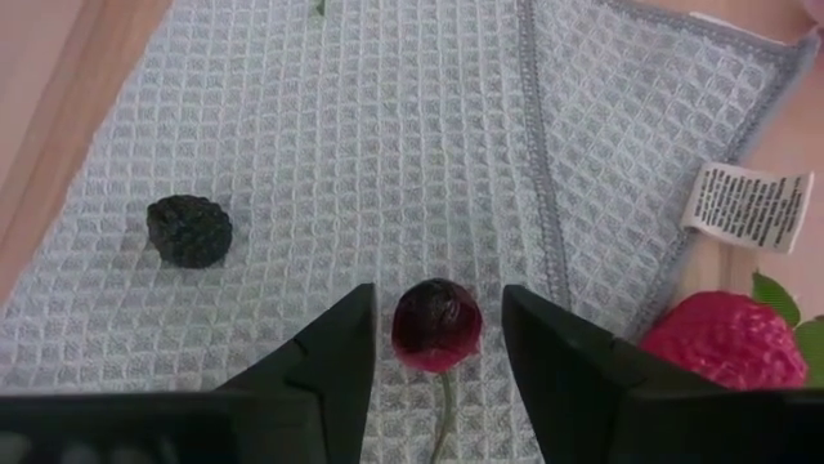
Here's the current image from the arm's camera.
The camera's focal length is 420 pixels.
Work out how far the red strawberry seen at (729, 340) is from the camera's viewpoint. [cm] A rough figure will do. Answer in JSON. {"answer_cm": 10}
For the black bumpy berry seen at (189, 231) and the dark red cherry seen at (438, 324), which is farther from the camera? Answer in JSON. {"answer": "black bumpy berry"}
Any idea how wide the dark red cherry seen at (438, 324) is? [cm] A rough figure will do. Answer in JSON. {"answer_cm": 2}
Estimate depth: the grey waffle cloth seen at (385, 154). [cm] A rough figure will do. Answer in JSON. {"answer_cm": 14}
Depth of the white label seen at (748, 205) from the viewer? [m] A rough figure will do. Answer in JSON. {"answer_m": 0.12}
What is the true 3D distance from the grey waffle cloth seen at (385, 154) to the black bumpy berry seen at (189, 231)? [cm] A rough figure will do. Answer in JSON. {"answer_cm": 6}
